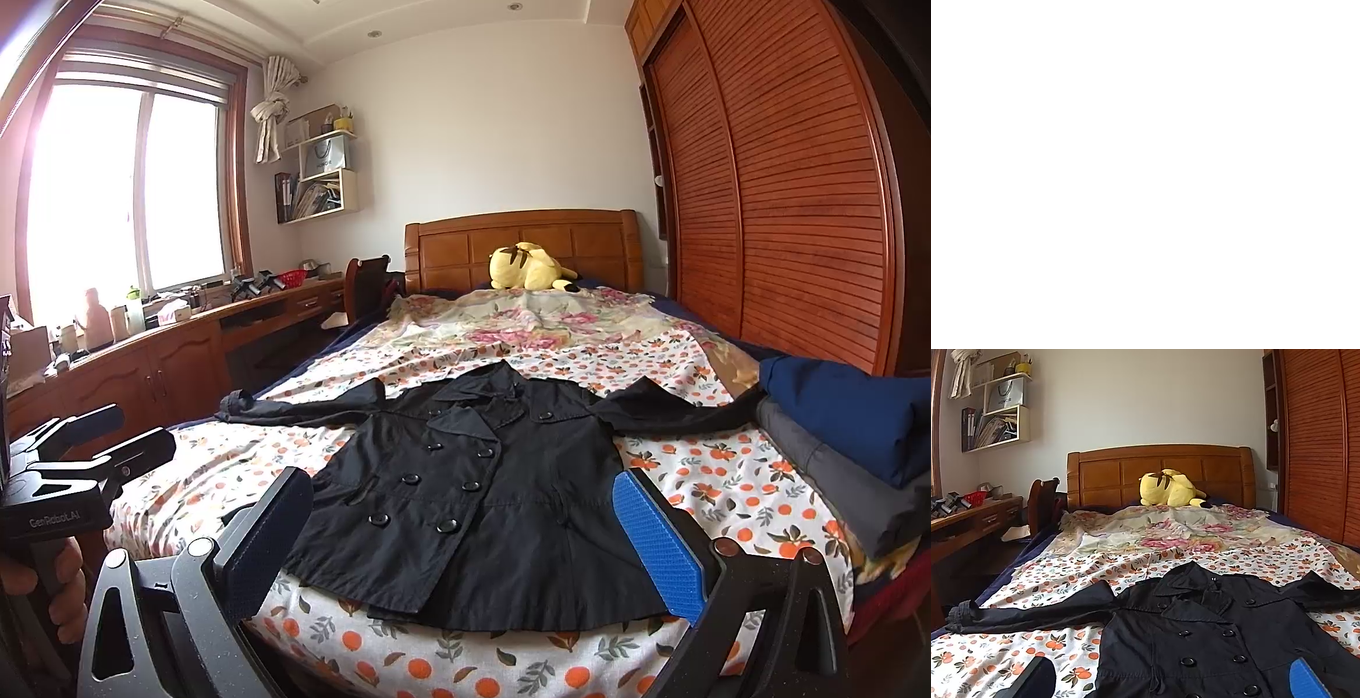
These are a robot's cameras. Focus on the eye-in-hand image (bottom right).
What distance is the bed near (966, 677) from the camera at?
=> 1.2 feet
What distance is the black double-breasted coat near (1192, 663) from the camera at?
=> 1.4 feet
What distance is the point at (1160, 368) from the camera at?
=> 6.3 feet
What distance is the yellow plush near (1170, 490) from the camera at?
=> 6.2 feet
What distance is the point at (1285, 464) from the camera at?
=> 5.7 feet
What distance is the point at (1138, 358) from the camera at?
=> 6.3 feet
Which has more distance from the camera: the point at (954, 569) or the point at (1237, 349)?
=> The point at (1237, 349)
